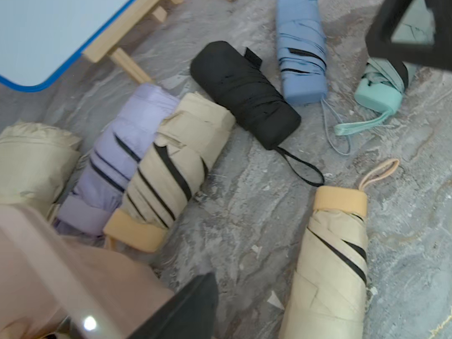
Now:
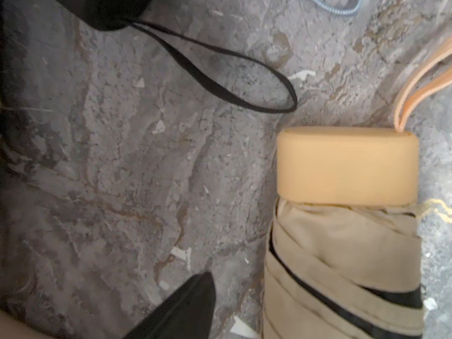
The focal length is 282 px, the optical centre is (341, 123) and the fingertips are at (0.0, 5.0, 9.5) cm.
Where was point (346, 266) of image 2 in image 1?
[336, 232]
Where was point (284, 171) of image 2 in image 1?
[318, 197]
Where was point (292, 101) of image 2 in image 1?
[323, 182]
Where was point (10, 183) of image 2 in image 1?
[192, 205]
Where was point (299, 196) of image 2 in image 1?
[323, 206]
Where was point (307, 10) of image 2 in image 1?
[332, 153]
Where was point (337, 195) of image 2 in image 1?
[338, 206]
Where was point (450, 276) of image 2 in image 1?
[383, 273]
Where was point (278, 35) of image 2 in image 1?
[321, 160]
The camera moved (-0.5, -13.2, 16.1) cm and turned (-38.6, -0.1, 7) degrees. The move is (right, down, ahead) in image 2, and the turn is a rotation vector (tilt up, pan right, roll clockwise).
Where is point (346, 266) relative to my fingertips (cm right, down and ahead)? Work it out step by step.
In image 1: (336, 232)
Lens distortion: small
Without the rotation = (336, 232) rotated by (38.6, 0.1, -7) degrees = (338, 35)
Parallax in y = 35 - 266 = -231 px
Pixels from centre = 35 - 123 = -88 px
Depth = (focal length * move down - pixels from centre * move ahead) / parallax = (282 * (-13.2) - (-88) * 16.1) / (-231) = (-3722.4 - (-1416.8)) / (-231) = -2305.6 / (-231) = 10.0 cm
Right of the camera: about 0.2 cm
Down from the camera: about 4.7 cm
Offset = (right, down, depth) - fingertips = (0.2, 4.7, 10.0) - (0.0, 5.0, 9.5) = (0.2, -0.3, 0.5) cm
Would the fingertips close on that exact spot? maybe
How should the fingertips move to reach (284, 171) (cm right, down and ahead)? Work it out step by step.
In image 1: (318, 197)
Lens distortion: small
Without the rotation = (318, 197) rotated by (38.6, 0.1, -7) degrees = (314, 1)
Parallax in y = 1 - 171 = -170 px
Pixels from centre = 1 - 123 = -122 px
Depth = (focal length * move down - pixels from centre * move ahead) / parallax = (282 * (-13.2) - (-122) * 16.1) / (-170) = (-3722.4 - (-1964.2)) / (-170) = -1758.2 / (-170) = 10.3 cm
Right of the camera = (x - centre x) * depth / focal length = (284 - 341) * 10.3 / 282 = -2.1 cm
Down from the camera = (y - centre y) * depth / focal length = (171 - 123) * 10.3 / 282 = 1.8 cm
Offset = (right, down, depth) - fingertips = (-2.1, 1.8, 10.3) - (0.0, 5.0, 9.5) = (-2.1, -3.2, 0.8) cm
Would the fingertips close on that exact spot? no
